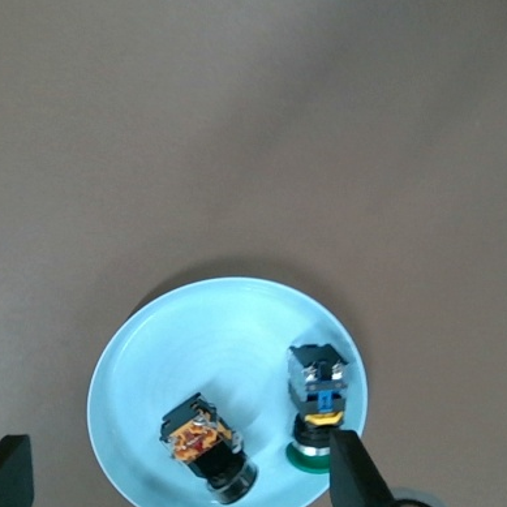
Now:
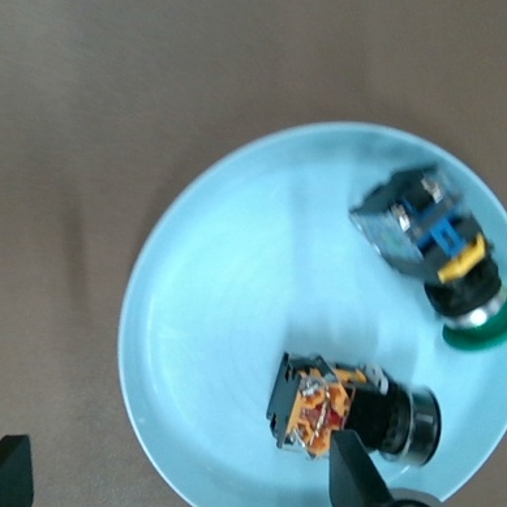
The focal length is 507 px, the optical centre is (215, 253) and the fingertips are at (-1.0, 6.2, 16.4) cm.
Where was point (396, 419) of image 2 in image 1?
[229, 470]
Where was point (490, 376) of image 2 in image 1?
[294, 485]
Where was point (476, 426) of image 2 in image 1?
[268, 506]
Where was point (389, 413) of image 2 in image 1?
[228, 465]
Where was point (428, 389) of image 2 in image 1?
[257, 467]
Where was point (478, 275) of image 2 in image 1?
[325, 430]
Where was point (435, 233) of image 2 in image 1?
[321, 395]
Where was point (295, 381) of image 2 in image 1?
[194, 412]
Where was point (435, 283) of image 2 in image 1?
[302, 419]
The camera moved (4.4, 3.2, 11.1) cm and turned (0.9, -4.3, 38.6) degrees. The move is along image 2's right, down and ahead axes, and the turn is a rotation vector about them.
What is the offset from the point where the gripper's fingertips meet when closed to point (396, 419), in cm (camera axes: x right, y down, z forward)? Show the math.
Match in image 1: (229, 470)
Lens distortion: small
With the camera's turn undone = (229, 470) rotated by (-0.9, 4.3, -38.6) degrees = (403, 412)
Disparity in x = 403 − 396 = 7 px, too small to triangulate
Depth ≈ 20.9 cm
Right of the camera = (x − centre x) × depth ÷ focal length = (396 − 215) × 20.9 ÷ 507 = 7.5 cm
Down from the camera = (y − centre y) × depth ÷ focal length = (419 − 253) × 20.9 ÷ 507 = 6.8 cm
Offset = (right, down, depth) − fingertips = (7.5, 6.8, 20.9) − (-1.0, 6.2, 16.4) = (8.5, 0.6, 4.5) cm
Between the fingers? no
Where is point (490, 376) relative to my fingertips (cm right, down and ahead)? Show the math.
Match in image 1: (294, 485)
Lens distortion: small
With the camera's turn undone = (294, 485) rotated by (-0.9, 4.3, -38.6) degrees = (466, 384)
Disparity in x = 466 − 490 = -24 px
Pixels from centre = 466 − 215 = 251 px
Depth = (focal length × move right − pixels from centre × move ahead) ÷ disparity = (507 × 4.4 − 251 × 11.1) ÷ (-24) = (2230.8 − 2786.1) ÷ (-24) = -555.3 ÷ (-24) = 23.1 cm
Right of the camera ≈ 12.7 cm
Down from the camera ≈ 5.7 cm
Offset = (right, down, depth) − fingertips = (12.7, 5.7, 23.1) − (-1.0, 6.2, 16.4) = (13.7, -0.5, 6.7) cm
Between the fingers? no
